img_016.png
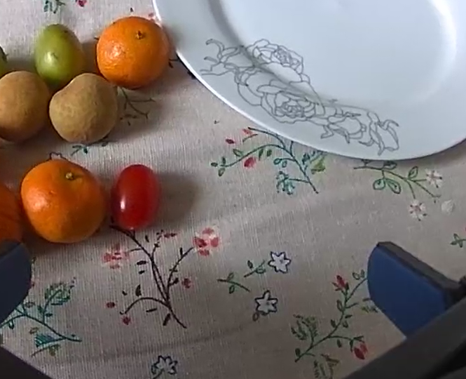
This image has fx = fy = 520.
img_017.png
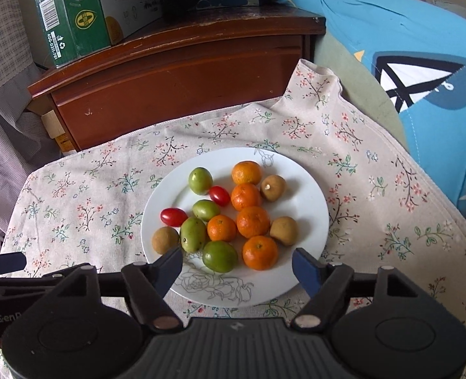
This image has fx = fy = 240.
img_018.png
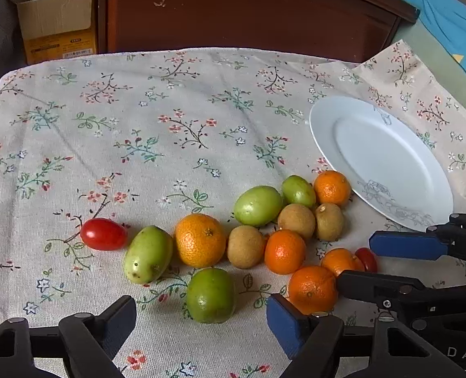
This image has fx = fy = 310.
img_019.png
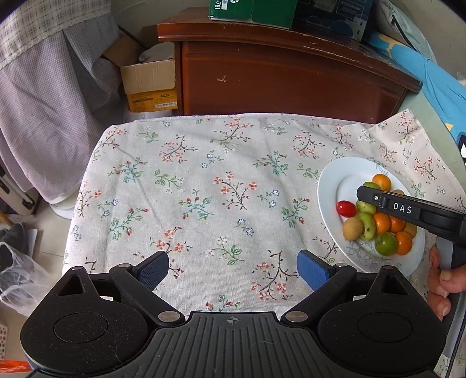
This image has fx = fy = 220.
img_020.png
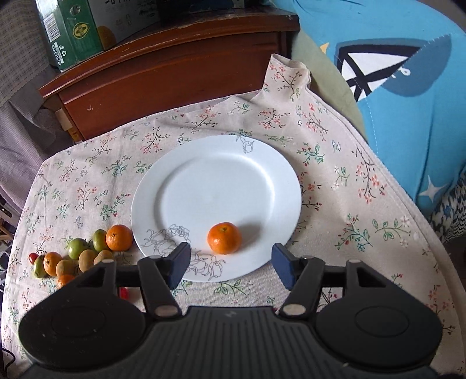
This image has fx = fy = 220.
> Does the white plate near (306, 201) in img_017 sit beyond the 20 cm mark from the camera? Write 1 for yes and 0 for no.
1
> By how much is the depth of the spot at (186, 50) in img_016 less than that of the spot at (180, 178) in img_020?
5.1 cm.
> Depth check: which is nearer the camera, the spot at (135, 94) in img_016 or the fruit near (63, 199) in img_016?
The fruit near (63, 199) in img_016.
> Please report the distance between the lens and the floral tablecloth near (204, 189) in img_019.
26.7 cm.
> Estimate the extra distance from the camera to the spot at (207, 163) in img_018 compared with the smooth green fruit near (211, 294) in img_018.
9.6 cm.
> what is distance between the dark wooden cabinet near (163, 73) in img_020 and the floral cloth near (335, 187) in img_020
32.3 cm.
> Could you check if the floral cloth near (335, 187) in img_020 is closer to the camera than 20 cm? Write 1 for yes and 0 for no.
0
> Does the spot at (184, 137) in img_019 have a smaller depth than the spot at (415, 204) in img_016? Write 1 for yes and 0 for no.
0
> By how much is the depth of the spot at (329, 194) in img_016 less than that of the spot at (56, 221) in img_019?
31.5 cm.
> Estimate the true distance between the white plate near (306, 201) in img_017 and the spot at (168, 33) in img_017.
28.3 cm.
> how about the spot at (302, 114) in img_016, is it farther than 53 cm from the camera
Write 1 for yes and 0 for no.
0
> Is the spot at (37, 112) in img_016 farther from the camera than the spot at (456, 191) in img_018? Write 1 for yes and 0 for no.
0
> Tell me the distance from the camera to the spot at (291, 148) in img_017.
32.0 cm.
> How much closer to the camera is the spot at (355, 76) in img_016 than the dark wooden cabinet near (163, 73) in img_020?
6.1 cm.
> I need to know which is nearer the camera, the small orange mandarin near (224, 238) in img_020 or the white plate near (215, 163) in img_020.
The small orange mandarin.
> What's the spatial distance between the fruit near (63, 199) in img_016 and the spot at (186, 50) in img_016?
9.5 cm.
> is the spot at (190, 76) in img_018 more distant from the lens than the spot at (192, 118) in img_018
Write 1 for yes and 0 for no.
1
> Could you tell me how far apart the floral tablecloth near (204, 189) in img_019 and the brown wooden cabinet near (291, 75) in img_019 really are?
23.1 cm.
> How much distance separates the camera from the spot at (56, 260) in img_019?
47.3 cm.
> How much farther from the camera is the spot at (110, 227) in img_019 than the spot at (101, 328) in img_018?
13.0 cm.
